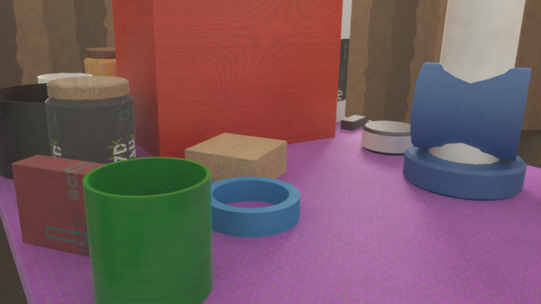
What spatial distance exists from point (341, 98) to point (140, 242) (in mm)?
659

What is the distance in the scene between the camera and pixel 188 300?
31.6cm

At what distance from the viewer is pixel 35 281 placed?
349 millimetres

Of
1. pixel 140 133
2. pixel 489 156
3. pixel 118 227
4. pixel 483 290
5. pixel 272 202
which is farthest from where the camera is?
pixel 140 133

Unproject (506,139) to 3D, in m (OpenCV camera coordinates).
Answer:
(0.252, -0.014, 0.503)

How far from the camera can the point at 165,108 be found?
0.619 meters

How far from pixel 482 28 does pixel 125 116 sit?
0.388 m

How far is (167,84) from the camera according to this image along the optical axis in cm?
61.2

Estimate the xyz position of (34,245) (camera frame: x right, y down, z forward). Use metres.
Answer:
(-0.203, 0.080, 0.404)

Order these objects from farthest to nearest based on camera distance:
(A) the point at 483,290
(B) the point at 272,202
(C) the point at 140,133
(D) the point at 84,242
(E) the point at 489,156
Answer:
(C) the point at 140,133 > (E) the point at 489,156 > (B) the point at 272,202 > (D) the point at 84,242 > (A) the point at 483,290

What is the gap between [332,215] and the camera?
1.567ft

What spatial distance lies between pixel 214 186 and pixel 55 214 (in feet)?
0.504

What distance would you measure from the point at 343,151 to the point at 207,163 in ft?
0.806

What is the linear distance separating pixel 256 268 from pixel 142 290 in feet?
0.334

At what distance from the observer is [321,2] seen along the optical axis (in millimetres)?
706

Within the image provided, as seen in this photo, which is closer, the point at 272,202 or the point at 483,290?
the point at 483,290

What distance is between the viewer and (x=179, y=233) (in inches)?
11.75

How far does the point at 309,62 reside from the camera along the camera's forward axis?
0.721m

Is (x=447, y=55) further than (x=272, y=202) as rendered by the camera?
Yes

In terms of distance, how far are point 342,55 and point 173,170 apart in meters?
0.578

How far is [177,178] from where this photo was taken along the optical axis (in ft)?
1.191

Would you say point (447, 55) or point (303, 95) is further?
point (303, 95)

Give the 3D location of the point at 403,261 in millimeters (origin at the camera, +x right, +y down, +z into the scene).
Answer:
(110, 90, 389)
